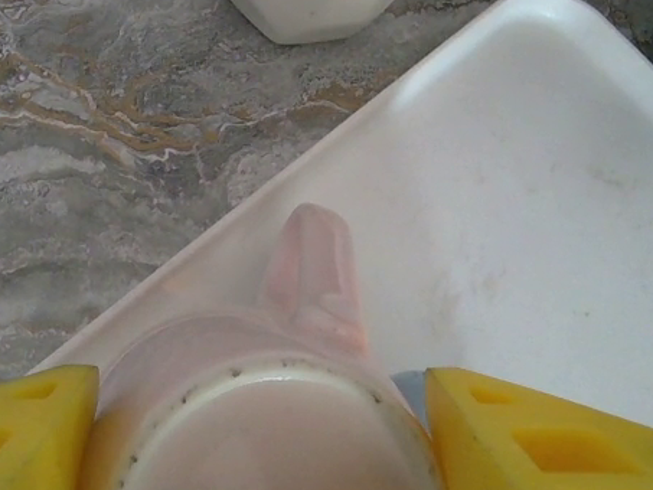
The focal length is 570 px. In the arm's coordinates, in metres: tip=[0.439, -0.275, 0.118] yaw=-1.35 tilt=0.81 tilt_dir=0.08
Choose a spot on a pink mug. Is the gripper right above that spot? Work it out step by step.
Pink mug: pixel (274, 483)
Spot straight below the gripper: (261, 399)
Error right in the image ≈ 0.001 m
Error up in the image ≈ -0.012 m
Image right, in the arm's axes = (cos(yaw), sin(yaw)) = (cos(-1.35), sin(-1.35)) = (0.219, -0.976)
Image up, in the arm's axes = (-sin(yaw), cos(yaw)) = (0.976, 0.219)
Move = error right × image right + error up × image up = 0.001 × (0.219, -0.976) + (-0.012) × (0.976, 0.219) = (-0.011, -0.004) m
Target = tip + move = (0.439, -0.275) + (-0.011, -0.004) = (0.428, -0.279) m
Distance to move = √((-0.011)² + (-0.004)²) = 0.012 m
Lined up (within 0.02 m)? 0.012 < 0.02, so yes
